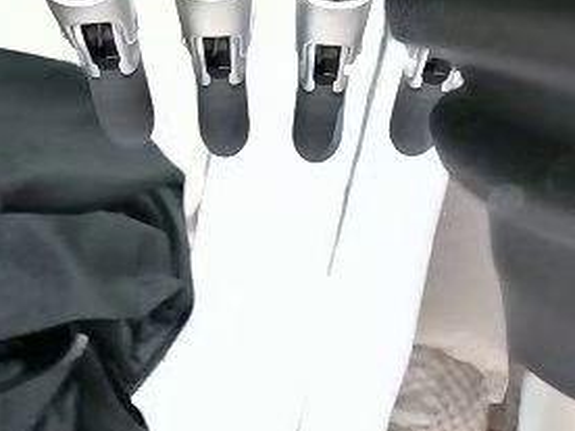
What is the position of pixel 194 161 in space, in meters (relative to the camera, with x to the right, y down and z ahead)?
(-0.069, -0.039, 0.486)

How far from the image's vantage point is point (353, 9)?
14.4 centimetres

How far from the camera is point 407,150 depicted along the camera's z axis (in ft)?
0.552

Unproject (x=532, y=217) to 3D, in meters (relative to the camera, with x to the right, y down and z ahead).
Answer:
(0.023, 0.000, 0.063)

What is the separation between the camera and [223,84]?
168 mm

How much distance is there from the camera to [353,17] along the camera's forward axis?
14.8 centimetres

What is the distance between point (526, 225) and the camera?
64 mm

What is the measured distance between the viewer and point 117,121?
0.536ft

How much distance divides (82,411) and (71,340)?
0.071m

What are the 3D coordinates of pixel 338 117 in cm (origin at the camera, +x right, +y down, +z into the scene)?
(1.3, -2.6, 17.9)

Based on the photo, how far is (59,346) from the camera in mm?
316

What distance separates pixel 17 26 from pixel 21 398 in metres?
0.188

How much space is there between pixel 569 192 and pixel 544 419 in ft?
0.096

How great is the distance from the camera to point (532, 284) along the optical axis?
2.64 inches

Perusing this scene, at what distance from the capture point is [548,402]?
7.2 cm

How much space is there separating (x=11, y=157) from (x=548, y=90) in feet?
0.895
